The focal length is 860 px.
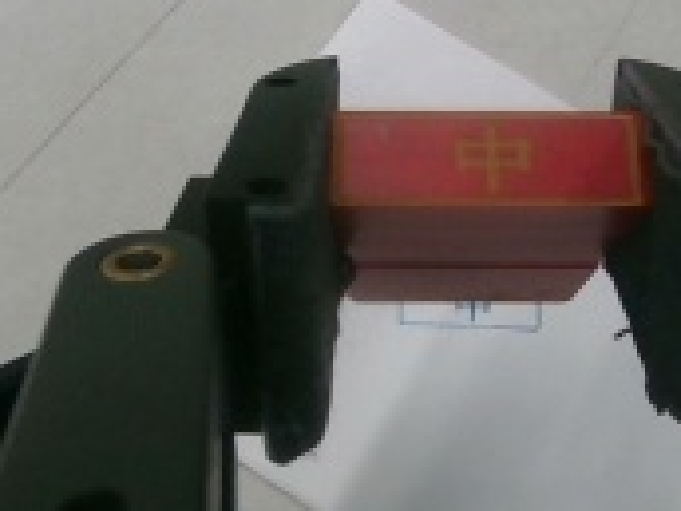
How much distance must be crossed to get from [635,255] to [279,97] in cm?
4.6

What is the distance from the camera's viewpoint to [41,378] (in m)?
0.066

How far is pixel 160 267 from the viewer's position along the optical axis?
0.078 meters

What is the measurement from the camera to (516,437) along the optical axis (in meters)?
0.171

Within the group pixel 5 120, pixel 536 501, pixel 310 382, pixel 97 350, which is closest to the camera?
pixel 97 350

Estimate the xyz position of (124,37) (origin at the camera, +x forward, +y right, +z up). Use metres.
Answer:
(0.204, -0.050, 0.051)

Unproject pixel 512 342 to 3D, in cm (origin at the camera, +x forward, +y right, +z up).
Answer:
(17.8, 3.6, -1.8)

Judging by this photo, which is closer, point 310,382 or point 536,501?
point 310,382

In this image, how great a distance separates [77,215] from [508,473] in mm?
104

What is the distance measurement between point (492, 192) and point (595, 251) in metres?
0.020

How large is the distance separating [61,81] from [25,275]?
0.047m

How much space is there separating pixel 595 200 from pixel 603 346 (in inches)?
3.56

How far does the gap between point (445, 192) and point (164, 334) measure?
0.039 metres

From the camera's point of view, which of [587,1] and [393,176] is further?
[587,1]

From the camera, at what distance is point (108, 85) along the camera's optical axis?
199mm

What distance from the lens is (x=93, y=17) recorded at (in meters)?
0.206

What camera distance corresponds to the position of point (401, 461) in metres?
0.169

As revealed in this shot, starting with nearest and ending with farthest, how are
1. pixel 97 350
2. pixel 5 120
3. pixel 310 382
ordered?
pixel 97 350 < pixel 310 382 < pixel 5 120

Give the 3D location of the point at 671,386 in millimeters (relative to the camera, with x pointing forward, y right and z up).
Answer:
(90, 35, -14)

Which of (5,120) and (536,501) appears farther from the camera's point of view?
(5,120)

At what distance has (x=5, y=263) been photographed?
18.3cm

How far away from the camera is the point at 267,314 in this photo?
84 millimetres

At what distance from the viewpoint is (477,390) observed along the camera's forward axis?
17.4 centimetres
